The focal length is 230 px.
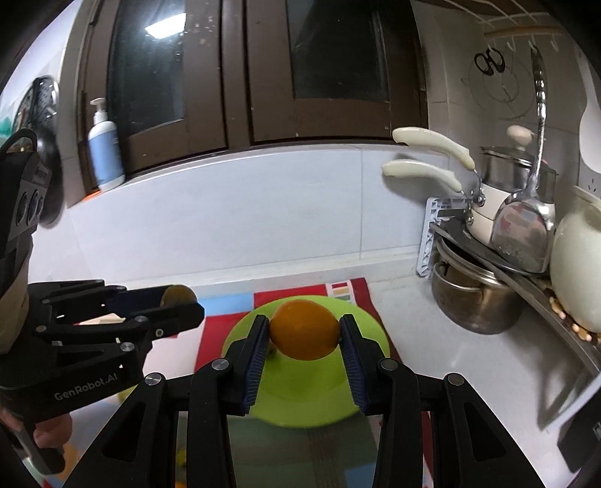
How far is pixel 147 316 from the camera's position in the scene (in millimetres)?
102

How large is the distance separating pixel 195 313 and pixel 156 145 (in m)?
0.378

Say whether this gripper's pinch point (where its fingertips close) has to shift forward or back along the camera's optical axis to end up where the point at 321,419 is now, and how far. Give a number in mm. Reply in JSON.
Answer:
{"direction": "forward", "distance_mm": 68}

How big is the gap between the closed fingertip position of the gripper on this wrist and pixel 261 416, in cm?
15.7

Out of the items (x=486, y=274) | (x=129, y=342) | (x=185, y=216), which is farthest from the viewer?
(x=185, y=216)

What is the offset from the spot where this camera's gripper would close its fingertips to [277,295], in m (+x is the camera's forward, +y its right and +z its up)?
(0.262, -0.047, -0.029)

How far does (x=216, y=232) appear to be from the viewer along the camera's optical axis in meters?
0.363

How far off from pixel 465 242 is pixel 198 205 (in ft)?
1.368

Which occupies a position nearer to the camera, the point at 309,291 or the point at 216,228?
the point at 216,228

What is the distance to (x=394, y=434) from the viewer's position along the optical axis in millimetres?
43

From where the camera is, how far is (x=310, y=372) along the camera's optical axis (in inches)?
10.51

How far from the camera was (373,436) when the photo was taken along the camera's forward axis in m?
0.184

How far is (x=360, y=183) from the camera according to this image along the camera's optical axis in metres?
0.358

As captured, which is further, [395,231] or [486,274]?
[395,231]

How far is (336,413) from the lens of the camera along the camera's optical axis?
0.203 meters

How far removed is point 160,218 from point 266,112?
25.7 cm

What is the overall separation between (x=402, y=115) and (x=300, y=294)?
1.306 ft

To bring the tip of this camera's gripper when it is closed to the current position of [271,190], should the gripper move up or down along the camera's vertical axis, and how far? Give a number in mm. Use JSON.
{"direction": "up", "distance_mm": 141}

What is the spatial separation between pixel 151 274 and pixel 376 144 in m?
0.491

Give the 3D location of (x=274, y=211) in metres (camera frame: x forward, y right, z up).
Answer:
(0.362, -0.048, 0.073)

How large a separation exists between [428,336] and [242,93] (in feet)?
1.645

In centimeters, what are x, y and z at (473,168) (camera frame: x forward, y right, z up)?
(24.9, 24.4, 12.8)

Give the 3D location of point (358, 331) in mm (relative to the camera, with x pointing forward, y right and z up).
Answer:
(97, 24, -33)

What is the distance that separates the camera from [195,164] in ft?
1.044

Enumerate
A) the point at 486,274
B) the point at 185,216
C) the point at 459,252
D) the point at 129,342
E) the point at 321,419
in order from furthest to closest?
the point at 185,216
the point at 459,252
the point at 486,274
the point at 321,419
the point at 129,342

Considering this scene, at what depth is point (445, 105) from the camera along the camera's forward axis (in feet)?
1.009
